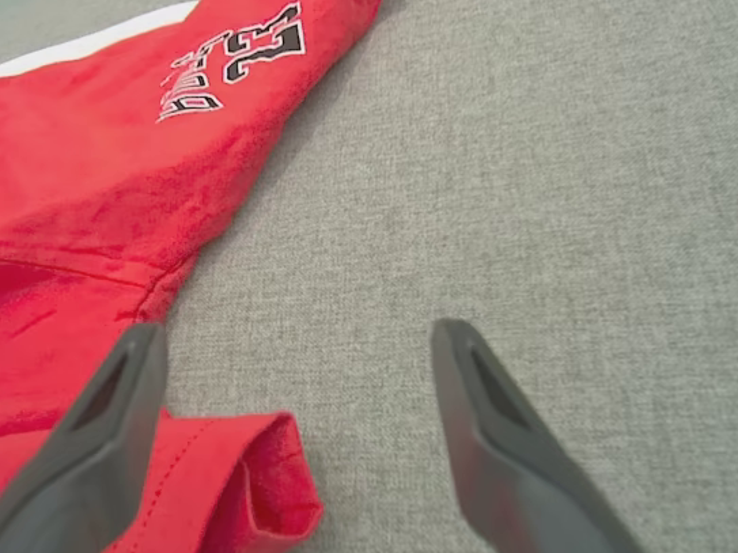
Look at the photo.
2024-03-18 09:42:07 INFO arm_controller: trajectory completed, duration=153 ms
For this image, determine the depth of the spot at pixel (216, 4). From where the picture was taken, the spot at pixel (216, 4) is about 263 mm away.
What's the depth of the spot at pixel (16, 188) in this frame? Along the camera's viewing axis, the spot at pixel (16, 188) is 226 mm out.
How far is the point at (222, 508) from me, looking through this camera? The distance from the camera to the point at (222, 508) is 133 mm.
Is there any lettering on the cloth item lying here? Yes, there is lettering on it.
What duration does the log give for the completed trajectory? The log gives a duration of 153 ms.
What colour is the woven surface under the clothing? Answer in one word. Grey
Please tell me the depth of the spot at pixel (475, 7) as seen from the camera. The image puts the spot at pixel (475, 7) at a depth of 241 mm.
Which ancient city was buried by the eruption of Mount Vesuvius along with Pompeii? Herculaneum was buried along with Pompeii.
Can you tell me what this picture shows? A red garment with dark, white-edged lettering lies on a grey woven fabric surface, with two blurry grey gripper fingers in the foreground.
